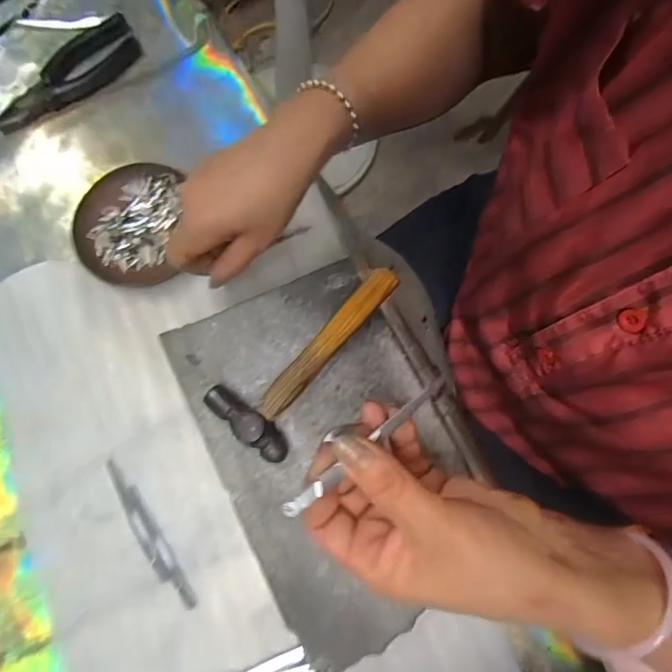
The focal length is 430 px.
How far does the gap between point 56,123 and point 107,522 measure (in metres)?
0.37

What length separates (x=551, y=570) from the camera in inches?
7.16

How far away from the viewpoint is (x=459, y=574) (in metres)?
0.18

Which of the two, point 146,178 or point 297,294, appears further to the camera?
point 146,178

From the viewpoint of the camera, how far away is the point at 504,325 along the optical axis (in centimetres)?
32.3

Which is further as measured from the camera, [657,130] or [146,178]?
[146,178]

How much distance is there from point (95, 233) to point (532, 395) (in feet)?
1.25

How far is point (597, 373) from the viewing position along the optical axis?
252 mm

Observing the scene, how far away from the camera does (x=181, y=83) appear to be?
42.4cm

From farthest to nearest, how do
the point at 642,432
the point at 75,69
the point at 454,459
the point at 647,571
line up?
the point at 75,69 > the point at 454,459 > the point at 642,432 > the point at 647,571

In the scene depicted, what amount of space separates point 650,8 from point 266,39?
1216mm

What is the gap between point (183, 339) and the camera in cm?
30.1

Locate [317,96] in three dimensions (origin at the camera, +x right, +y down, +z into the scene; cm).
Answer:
(-1.4, -15.6, 29.9)

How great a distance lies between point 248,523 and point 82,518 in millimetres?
151

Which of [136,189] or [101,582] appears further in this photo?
[136,189]

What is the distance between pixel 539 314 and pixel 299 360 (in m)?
0.15

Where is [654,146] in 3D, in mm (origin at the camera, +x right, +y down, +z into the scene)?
(141, -83, 214)

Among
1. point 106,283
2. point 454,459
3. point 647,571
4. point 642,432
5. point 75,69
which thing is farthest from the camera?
point 75,69

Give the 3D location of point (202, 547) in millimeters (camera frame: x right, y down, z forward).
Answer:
(-104, 165, 314)

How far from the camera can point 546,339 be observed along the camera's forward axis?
278 millimetres

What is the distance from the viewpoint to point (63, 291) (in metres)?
0.35

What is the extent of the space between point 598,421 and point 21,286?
43.7 centimetres

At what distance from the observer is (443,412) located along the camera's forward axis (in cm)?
35.7
